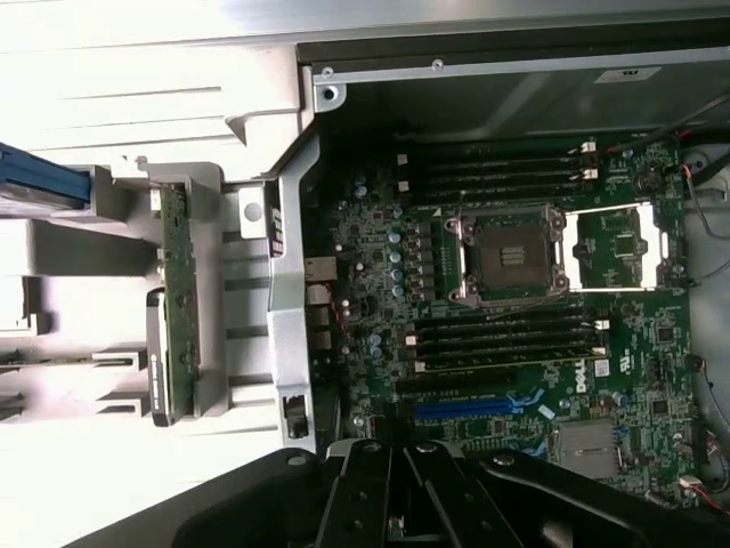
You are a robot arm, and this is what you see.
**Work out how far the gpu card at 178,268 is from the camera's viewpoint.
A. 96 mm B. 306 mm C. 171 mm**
B. 306 mm

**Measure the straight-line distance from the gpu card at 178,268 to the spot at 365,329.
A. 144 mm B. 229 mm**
A. 144 mm

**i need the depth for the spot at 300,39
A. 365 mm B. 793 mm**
A. 365 mm

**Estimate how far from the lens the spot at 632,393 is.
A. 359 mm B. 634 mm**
A. 359 mm

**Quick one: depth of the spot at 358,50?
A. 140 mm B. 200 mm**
B. 200 mm

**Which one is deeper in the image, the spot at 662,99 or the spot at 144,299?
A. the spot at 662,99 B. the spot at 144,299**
B. the spot at 144,299

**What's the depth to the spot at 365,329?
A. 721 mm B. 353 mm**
B. 353 mm

